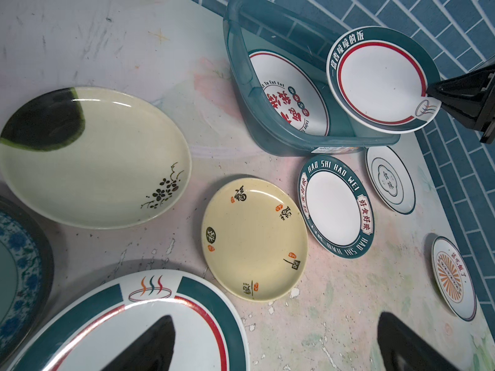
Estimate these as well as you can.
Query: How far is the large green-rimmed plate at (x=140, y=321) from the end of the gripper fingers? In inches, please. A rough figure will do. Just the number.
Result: 7
